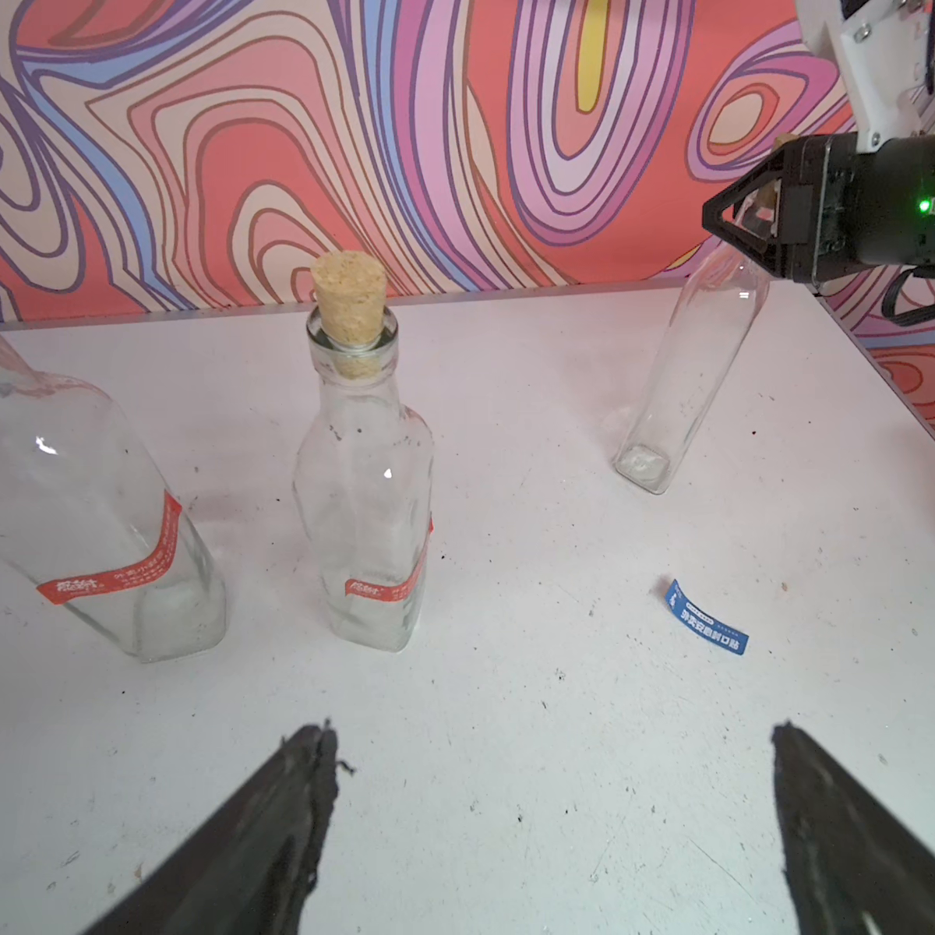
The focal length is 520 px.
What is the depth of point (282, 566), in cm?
38.8
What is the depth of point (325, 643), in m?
0.366
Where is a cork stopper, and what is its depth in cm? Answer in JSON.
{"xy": [346, 274], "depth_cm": 16.3}
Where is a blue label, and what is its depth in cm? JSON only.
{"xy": [709, 628], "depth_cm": 43.3}
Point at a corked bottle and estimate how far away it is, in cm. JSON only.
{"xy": [361, 481], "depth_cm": 21.8}
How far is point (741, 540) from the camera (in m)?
0.491
